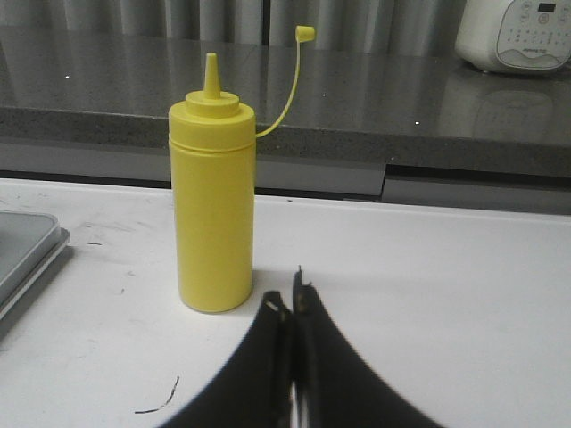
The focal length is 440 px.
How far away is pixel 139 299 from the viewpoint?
0.375 m

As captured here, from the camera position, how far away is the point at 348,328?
1.175ft

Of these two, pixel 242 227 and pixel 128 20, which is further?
pixel 128 20

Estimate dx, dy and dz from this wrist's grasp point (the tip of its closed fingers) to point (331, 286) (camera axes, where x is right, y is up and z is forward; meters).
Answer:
(0.042, -0.045, 0.289)

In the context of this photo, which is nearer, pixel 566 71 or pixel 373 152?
pixel 373 152

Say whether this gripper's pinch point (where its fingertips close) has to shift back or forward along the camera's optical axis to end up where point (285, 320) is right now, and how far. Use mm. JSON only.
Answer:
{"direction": "back", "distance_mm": 23}

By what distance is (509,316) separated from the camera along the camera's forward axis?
1.249ft

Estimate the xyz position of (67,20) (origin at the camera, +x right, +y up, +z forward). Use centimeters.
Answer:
(-51.7, 43.8, 106.3)

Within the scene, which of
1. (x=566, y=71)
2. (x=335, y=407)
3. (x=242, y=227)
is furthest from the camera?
(x=566, y=71)

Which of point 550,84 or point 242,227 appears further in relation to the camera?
point 550,84

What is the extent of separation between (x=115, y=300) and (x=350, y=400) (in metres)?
0.345

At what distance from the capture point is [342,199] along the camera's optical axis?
56.8 centimetres

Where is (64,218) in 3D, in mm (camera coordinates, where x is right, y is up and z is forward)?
(-238, -16, 483)

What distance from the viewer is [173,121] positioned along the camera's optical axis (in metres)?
0.294

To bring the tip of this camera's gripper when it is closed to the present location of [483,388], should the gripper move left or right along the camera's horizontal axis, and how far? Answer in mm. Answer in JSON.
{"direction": "right", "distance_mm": 138}

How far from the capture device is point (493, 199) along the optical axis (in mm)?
556

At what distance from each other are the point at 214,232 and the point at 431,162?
0.311 meters

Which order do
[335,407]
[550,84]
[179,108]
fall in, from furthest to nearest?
[550,84] > [179,108] > [335,407]

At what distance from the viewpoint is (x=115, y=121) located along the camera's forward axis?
52.8 cm

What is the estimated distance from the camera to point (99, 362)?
314mm

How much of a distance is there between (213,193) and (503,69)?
0.772 metres

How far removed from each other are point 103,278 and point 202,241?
0.127 metres

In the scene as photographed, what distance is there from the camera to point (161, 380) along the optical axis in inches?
11.94

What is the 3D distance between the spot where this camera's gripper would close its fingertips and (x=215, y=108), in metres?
0.206

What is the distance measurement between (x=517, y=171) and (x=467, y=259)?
146 mm

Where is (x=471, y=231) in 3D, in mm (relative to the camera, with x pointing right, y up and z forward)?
(217, -32, 508)

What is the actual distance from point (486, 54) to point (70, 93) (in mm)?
742
